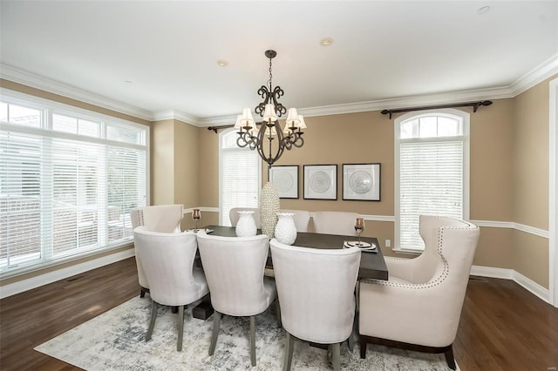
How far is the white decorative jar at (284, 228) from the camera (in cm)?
229.1
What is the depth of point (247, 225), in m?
2.408
